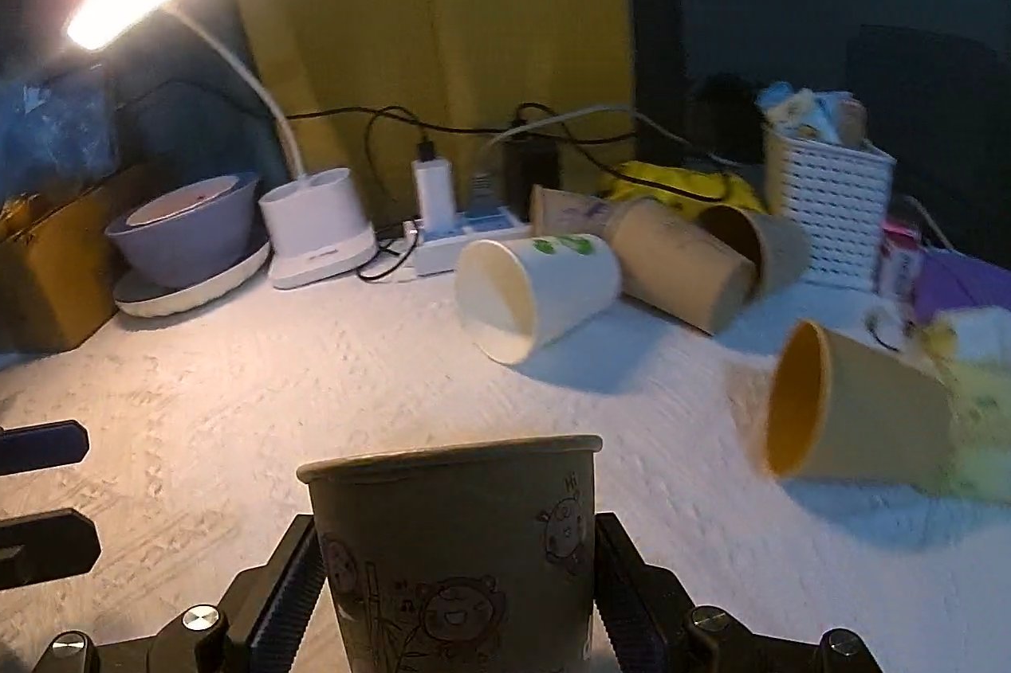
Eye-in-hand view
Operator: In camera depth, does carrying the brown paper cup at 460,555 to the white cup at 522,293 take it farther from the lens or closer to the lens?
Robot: Farther
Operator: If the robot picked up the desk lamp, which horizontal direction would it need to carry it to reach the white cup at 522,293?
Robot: Right
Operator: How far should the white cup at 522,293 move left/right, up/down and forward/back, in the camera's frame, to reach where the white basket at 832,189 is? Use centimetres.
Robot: Right 24.3 centimeters, up 10.0 centimeters, forward 1.3 centimeters
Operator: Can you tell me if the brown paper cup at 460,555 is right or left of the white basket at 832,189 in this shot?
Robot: Left
